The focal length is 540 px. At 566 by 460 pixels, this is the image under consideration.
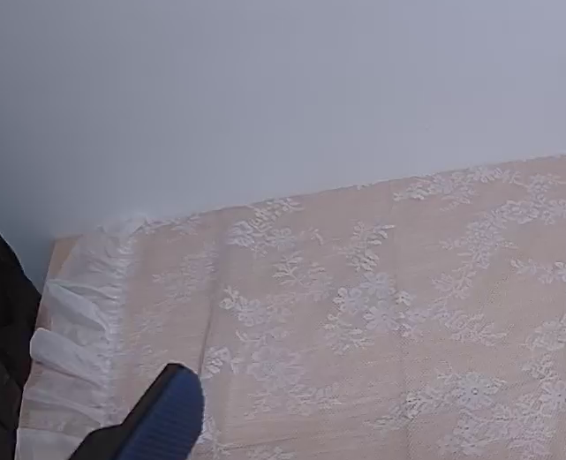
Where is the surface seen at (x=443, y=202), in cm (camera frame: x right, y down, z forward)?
(17.7, -3.1, 58.2)

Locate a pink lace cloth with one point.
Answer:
(395, 360)

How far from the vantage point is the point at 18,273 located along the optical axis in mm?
486

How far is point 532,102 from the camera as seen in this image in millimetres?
563

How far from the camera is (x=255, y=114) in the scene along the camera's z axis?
55.9cm

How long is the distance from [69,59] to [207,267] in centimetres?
25.7

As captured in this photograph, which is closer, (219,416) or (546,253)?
(219,416)

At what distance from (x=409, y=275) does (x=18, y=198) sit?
45.9 cm

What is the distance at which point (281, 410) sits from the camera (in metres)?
0.432

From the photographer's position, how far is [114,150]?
1.880 feet

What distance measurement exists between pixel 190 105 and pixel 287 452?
0.344m

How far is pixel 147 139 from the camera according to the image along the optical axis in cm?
56.9

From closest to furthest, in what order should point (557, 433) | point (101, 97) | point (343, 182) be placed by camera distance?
point (557, 433) → point (101, 97) → point (343, 182)

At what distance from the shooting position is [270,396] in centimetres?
44.4

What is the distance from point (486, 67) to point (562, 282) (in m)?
0.242

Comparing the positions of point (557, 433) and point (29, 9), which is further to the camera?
point (29, 9)

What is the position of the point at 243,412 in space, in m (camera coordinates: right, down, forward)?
(-0.038, 0.150, 0.437)

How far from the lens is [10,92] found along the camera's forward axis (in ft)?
1.683
